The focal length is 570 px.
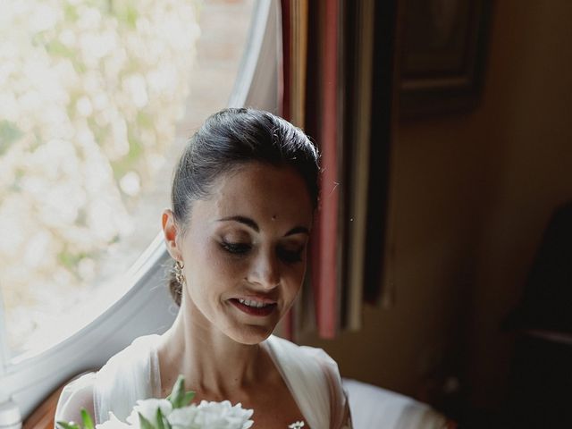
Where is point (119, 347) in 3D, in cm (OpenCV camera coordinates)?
(-27, 22, 93)

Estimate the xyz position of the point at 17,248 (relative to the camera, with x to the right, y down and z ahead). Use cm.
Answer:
(-46, 6, 98)

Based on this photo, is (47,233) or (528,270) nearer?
(47,233)

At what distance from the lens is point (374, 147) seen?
1386mm

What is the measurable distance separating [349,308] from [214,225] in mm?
731

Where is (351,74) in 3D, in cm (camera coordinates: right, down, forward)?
(13, -29, 117)

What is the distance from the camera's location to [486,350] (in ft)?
8.21

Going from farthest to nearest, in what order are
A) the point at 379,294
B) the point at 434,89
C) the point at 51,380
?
the point at 434,89 → the point at 379,294 → the point at 51,380

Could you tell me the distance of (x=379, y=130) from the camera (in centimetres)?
136

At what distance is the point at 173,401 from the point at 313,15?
2.51ft

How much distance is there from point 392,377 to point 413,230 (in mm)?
526

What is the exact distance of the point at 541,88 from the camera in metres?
2.20

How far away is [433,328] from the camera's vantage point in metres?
2.24

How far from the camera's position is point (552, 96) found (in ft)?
7.14

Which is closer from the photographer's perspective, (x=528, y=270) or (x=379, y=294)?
(x=379, y=294)

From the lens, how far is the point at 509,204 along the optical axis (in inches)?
92.2

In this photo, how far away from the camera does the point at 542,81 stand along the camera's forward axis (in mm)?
2191

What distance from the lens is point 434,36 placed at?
1.77 metres

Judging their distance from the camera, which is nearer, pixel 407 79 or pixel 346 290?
pixel 346 290

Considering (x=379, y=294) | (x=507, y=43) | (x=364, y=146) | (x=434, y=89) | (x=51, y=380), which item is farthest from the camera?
(x=507, y=43)

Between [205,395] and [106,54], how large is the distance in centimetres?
63

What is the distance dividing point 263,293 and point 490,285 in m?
1.96

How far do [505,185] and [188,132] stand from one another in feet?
5.44
